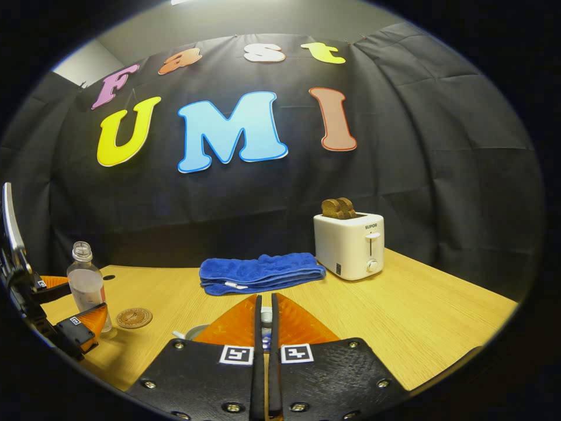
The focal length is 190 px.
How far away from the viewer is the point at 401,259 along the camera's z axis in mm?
484

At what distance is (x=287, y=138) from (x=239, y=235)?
0.423 m

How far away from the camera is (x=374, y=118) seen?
2.224 feet

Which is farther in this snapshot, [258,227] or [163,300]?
[258,227]

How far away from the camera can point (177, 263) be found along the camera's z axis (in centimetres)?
60.2

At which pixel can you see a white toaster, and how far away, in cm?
[350,245], 40.9 cm

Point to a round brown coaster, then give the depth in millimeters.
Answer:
(134, 317), 241 millimeters

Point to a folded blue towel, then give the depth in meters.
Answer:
[260,273], 0.470 meters

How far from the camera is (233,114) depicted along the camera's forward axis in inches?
23.26

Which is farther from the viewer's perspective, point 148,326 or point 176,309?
point 176,309

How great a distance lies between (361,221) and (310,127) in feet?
1.490

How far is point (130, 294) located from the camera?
0.348m

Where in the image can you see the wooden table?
(415, 327)

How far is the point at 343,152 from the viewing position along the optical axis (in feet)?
2.197

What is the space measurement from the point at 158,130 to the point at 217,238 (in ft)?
1.765

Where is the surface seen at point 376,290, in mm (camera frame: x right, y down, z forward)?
(219, 198, 347)

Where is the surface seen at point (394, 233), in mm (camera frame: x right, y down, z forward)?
(474, 102, 666)

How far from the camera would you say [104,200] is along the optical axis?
1.681ft

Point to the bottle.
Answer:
(85, 284)

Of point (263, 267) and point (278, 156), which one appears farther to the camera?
point (278, 156)

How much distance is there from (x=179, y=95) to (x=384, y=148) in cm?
89.9

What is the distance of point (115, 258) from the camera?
1.791ft

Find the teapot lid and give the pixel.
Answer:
(267, 317)
